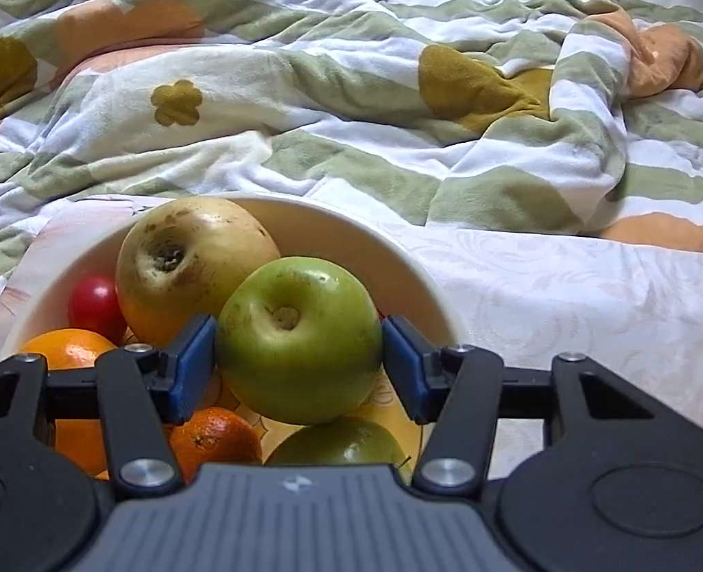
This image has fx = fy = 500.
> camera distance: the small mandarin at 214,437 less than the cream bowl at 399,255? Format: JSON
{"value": true}
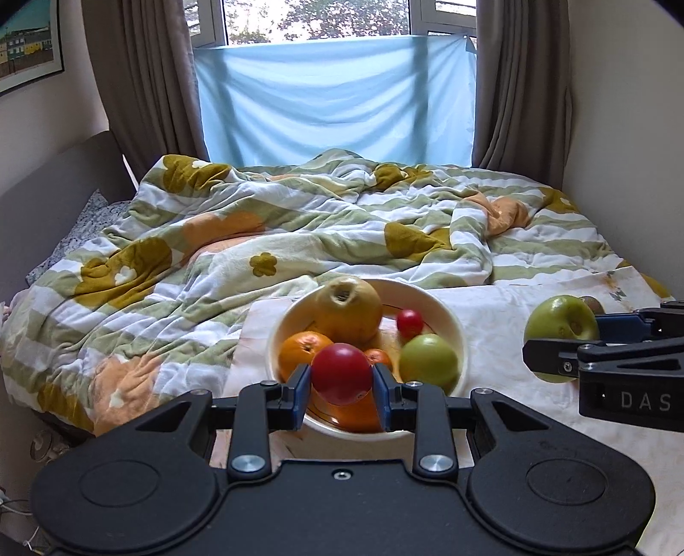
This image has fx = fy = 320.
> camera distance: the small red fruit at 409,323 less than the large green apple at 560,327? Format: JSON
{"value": false}
